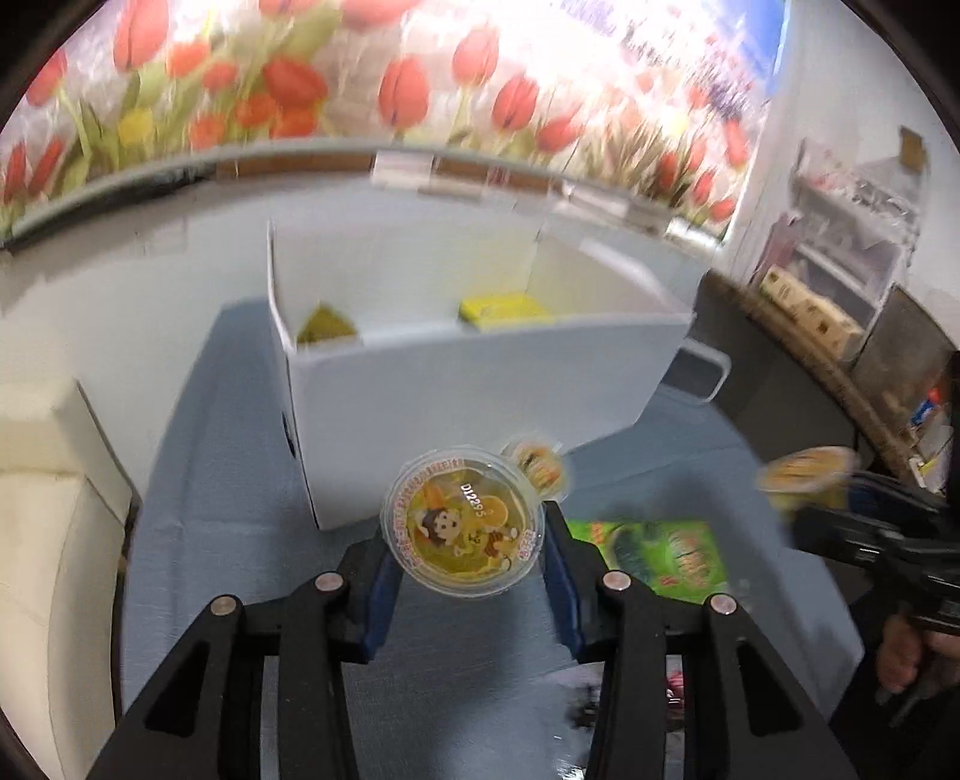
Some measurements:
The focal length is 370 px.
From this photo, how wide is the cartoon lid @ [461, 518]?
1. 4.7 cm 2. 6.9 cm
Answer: 1. 4.7 cm
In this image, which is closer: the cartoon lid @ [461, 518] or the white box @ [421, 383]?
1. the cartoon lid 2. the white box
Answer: 1. the cartoon lid
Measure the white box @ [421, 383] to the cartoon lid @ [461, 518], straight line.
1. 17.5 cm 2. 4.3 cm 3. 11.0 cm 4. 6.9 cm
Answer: 4. 6.9 cm
